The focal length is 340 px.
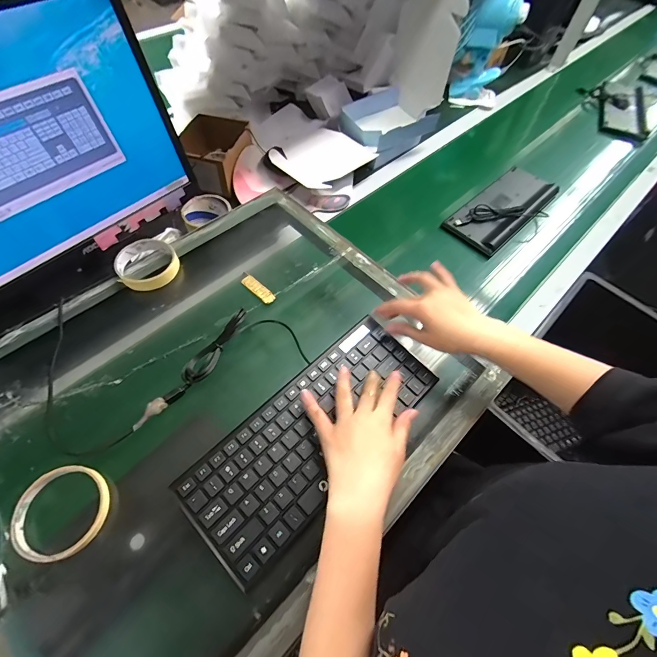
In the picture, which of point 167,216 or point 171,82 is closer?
point 167,216

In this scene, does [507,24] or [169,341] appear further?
[507,24]

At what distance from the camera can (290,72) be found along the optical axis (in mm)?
890

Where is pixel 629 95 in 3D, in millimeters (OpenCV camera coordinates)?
(960, -743, 1098)

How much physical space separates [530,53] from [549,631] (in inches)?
53.50

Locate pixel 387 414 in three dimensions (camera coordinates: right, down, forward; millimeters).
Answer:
(60, 87, 350)

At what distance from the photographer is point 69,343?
451 millimetres

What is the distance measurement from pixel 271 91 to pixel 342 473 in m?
0.967

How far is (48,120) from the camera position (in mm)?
447

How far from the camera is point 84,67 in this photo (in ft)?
1.463

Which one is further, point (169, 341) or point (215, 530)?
point (169, 341)

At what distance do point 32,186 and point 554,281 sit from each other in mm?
1338

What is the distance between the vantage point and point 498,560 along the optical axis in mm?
219

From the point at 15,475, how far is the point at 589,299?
3.131ft

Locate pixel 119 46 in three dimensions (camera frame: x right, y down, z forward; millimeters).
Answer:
(-281, -379, 462)

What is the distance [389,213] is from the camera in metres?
1.297

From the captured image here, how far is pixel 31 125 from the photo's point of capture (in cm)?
43.7

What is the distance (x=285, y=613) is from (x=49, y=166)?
0.614 meters

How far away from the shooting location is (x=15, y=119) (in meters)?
0.425

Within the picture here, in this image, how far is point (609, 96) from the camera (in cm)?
110.3

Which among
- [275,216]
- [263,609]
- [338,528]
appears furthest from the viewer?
[275,216]

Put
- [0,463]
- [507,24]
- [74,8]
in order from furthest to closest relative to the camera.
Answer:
[507,24] → [74,8] → [0,463]

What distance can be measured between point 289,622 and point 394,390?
0.237 meters
